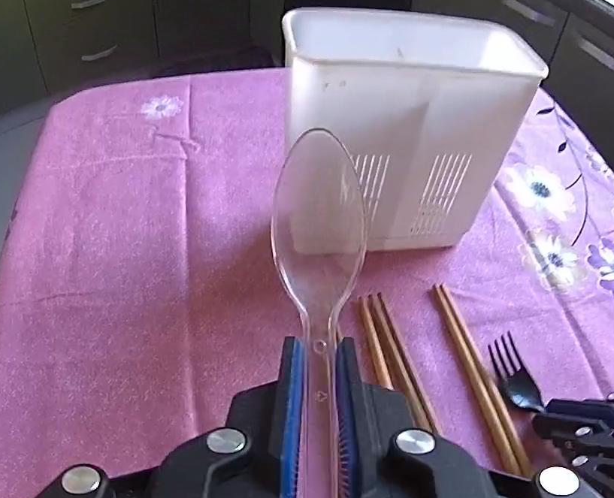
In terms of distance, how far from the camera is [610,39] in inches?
23.84

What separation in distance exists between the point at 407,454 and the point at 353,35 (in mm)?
239

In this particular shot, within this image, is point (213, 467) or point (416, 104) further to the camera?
point (416, 104)

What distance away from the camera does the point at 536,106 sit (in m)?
0.493

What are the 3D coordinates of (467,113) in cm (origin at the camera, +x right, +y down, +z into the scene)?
(8.8, -7.4, 23.6)

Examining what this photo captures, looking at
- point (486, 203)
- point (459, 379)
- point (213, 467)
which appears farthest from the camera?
point (486, 203)

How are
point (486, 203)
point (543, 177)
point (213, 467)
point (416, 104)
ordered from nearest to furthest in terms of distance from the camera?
point (213, 467)
point (416, 104)
point (486, 203)
point (543, 177)

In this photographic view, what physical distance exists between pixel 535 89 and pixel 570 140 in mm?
288

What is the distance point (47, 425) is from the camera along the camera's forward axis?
0.236m

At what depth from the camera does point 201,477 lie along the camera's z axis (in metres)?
0.067

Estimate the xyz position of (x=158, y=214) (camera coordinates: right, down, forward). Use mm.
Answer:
(-115, -27, 346)

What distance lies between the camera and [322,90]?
21.6 cm

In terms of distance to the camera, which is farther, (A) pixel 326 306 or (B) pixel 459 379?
(B) pixel 459 379

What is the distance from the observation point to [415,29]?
252 mm

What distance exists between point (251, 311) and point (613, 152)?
2.466 ft

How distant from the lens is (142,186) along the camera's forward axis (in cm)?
36.4

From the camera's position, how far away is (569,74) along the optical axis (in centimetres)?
71.7

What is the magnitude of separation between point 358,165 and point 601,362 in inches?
9.06

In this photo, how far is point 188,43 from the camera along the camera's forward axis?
1.714m

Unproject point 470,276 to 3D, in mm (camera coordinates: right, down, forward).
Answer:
(121, 20, 329)

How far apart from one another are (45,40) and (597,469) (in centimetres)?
181.3

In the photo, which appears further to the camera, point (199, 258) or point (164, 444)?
point (199, 258)

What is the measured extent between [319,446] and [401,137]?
0.589ft
